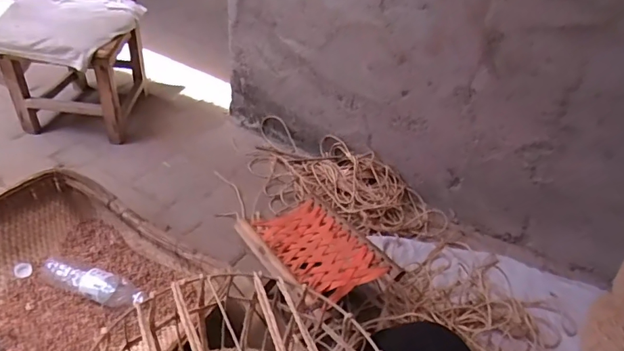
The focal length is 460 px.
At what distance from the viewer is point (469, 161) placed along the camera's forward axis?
1264 mm

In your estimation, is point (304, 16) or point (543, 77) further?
point (304, 16)

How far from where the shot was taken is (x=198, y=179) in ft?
4.561

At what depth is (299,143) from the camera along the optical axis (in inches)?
59.88

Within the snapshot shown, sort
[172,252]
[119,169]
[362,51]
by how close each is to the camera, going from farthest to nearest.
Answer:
[119,169]
[362,51]
[172,252]

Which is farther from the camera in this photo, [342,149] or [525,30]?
[342,149]

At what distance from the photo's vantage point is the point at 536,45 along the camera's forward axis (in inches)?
40.26

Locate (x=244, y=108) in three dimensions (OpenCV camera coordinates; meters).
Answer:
(-0.226, -0.226, 1.556)

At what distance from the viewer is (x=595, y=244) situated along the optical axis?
3.999ft

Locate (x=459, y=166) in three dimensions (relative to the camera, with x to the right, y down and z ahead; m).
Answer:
(0.411, -0.025, 1.291)

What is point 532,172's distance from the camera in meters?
1.197

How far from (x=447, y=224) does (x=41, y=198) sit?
105.3cm

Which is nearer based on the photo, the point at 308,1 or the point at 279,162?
the point at 308,1

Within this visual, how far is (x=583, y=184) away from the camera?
3.723ft

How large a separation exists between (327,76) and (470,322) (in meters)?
0.753

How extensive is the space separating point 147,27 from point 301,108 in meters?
1.559

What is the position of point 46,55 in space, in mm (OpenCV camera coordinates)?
(-722, -326, 1260)

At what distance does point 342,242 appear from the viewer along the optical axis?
0.983 metres

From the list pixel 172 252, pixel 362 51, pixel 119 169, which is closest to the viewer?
pixel 172 252

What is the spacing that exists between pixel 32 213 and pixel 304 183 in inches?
27.34

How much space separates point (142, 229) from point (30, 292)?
0.260 m

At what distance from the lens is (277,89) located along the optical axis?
1.448 m

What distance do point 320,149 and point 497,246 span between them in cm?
60.2
